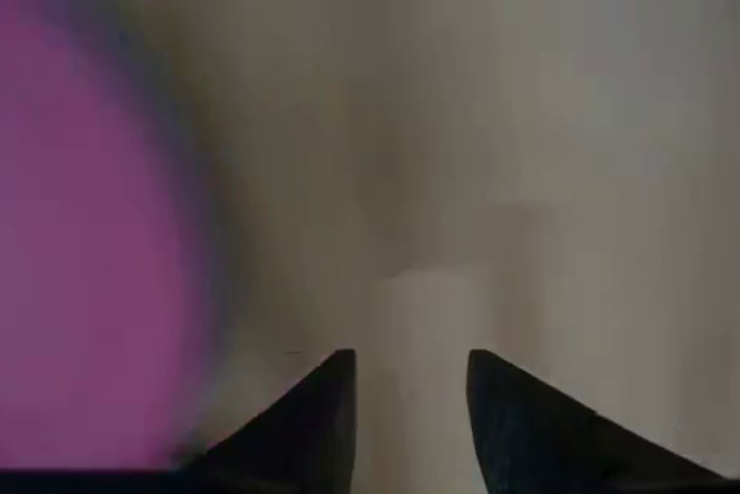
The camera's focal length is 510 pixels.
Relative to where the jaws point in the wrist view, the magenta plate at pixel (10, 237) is 0.8 centimeters up.
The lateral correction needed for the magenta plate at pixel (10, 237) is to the left.
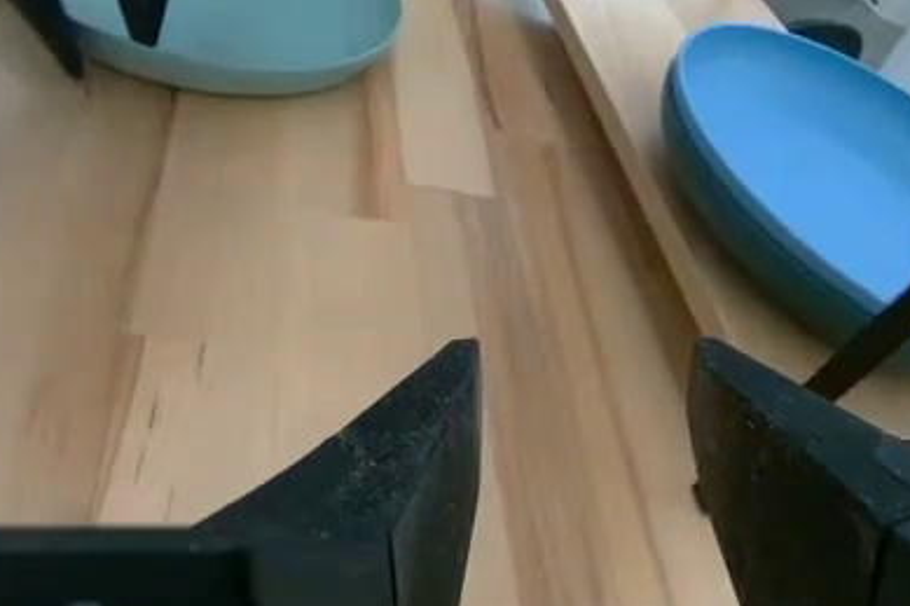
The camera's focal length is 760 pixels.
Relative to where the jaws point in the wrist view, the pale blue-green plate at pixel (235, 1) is 3.4 centimeters up.
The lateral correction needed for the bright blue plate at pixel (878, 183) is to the right.
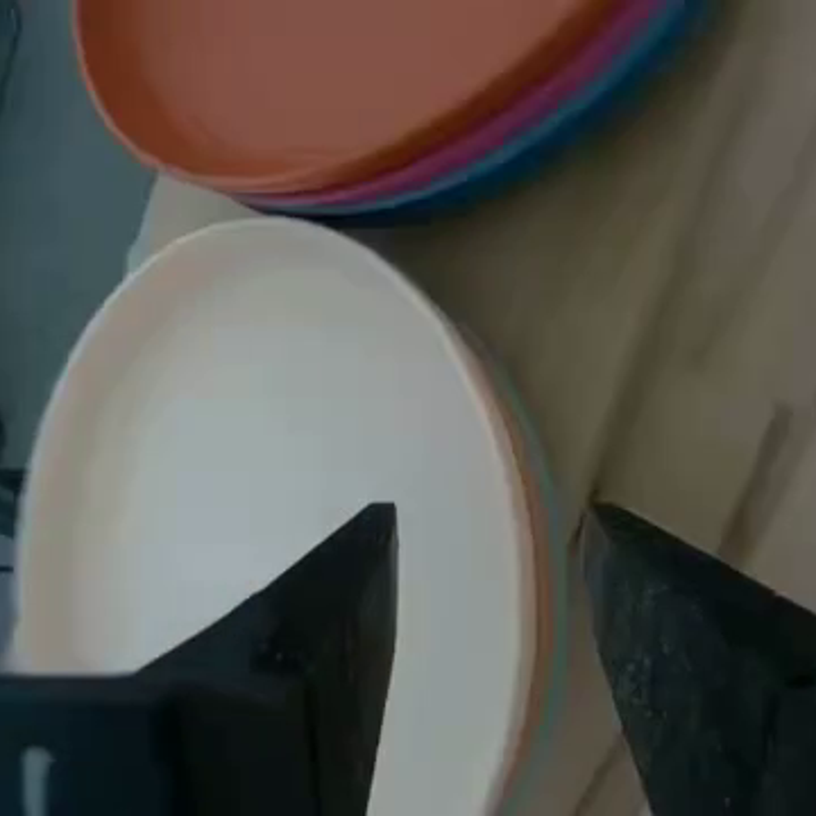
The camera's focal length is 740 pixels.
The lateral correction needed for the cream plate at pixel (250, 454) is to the left.
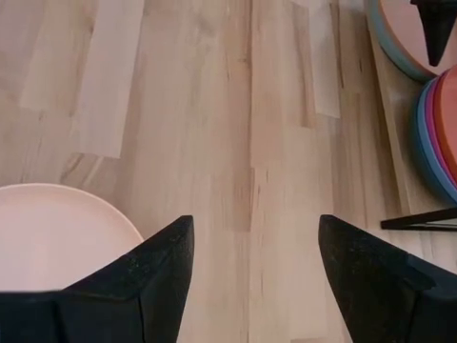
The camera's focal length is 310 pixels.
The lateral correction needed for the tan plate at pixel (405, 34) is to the right.
